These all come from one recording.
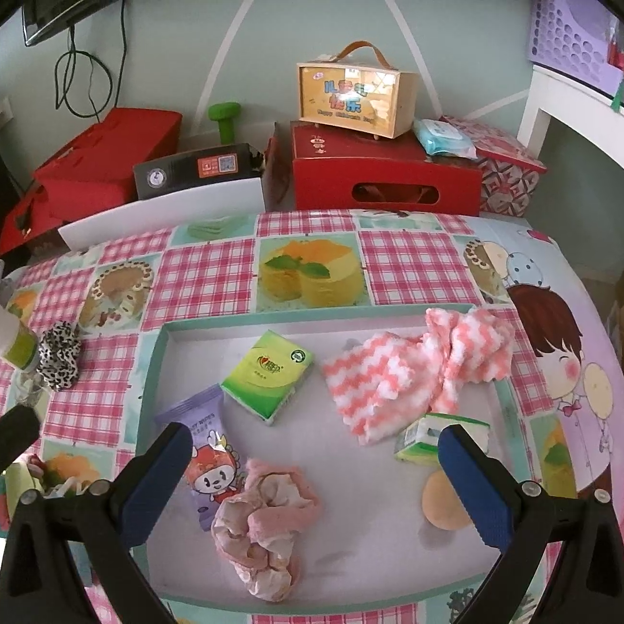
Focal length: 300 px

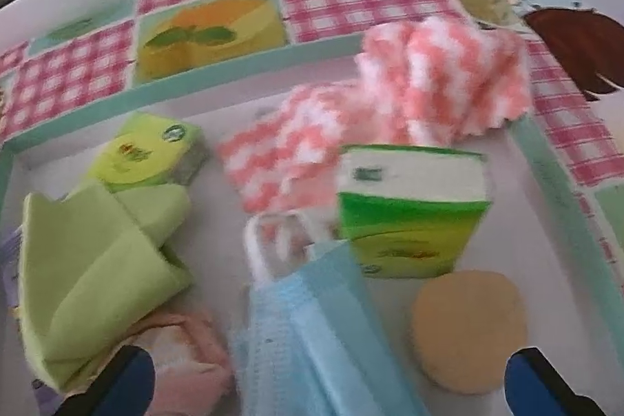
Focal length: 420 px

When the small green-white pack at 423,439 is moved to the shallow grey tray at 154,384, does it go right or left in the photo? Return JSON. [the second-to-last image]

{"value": "left"}

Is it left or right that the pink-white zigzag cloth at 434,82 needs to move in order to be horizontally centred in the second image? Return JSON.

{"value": "left"}

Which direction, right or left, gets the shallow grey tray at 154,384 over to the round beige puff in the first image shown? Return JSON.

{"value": "right"}

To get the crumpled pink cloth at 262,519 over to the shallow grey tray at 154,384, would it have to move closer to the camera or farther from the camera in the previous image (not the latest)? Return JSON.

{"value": "farther"}

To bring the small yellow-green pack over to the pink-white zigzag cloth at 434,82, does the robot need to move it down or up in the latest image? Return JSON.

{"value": "up"}

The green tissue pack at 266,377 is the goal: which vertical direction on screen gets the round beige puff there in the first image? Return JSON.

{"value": "up"}

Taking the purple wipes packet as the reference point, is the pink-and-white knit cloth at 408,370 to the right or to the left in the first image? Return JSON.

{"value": "right"}

